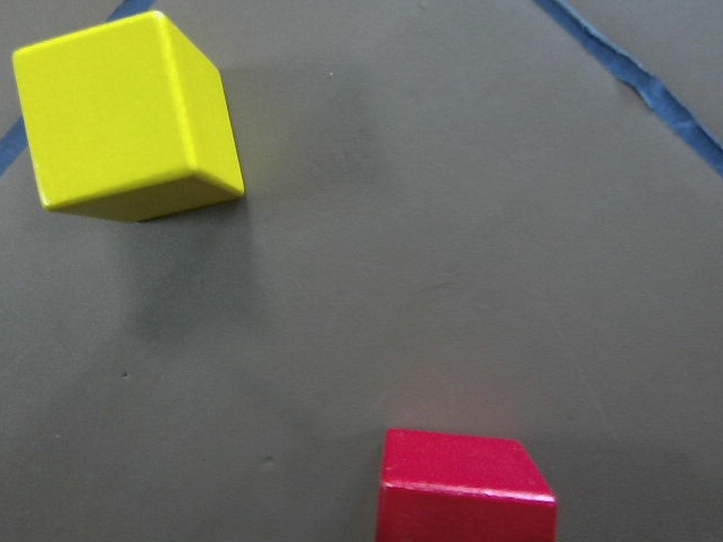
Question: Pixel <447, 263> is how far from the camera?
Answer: 19.3cm.

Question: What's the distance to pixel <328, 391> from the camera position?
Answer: 19.7cm.

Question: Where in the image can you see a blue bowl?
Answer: No blue bowl visible.

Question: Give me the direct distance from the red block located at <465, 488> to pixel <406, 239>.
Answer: 8.7cm.

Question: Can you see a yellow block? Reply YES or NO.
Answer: YES.

